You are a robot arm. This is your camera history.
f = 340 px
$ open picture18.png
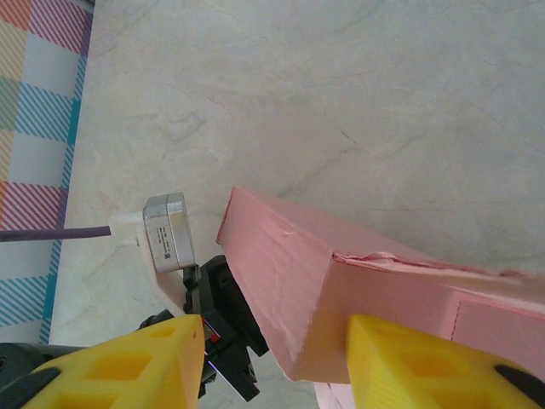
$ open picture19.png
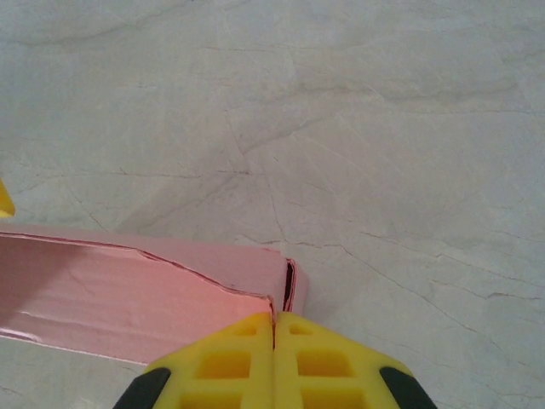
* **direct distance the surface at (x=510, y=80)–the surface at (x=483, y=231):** 11.7 cm
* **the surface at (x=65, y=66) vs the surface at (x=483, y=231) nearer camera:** the surface at (x=483, y=231)
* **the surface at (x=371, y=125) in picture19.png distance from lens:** 24.1 cm
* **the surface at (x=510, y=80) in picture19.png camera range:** 23.8 cm
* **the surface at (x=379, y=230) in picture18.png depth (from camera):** 29.1 cm
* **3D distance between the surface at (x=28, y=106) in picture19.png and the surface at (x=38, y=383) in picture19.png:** 22.6 cm
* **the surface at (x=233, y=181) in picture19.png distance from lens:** 24.1 cm
